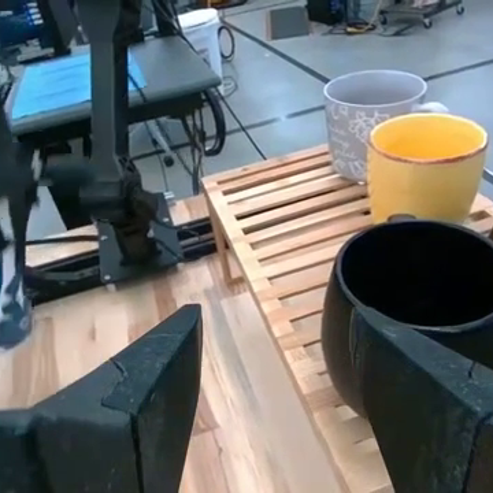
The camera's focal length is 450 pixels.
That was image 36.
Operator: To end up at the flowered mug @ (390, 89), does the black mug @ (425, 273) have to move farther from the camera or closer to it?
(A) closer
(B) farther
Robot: B
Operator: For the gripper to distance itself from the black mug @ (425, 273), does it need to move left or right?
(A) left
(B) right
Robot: A
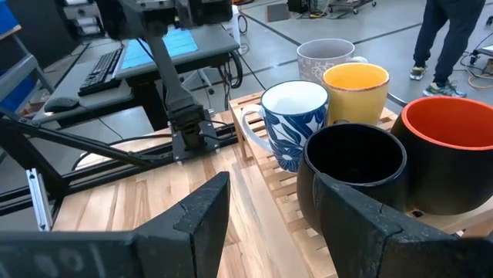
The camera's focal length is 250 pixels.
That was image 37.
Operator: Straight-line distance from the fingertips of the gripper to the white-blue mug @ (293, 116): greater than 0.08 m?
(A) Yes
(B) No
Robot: A
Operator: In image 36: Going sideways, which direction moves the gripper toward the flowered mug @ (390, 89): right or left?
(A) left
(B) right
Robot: B
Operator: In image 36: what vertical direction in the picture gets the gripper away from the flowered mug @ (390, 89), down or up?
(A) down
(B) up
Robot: A
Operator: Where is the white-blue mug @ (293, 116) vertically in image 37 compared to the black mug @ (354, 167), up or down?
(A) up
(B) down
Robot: A
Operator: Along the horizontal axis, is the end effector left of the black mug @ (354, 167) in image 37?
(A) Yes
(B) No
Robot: A
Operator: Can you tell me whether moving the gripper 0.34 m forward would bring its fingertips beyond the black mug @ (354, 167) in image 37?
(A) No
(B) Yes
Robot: B
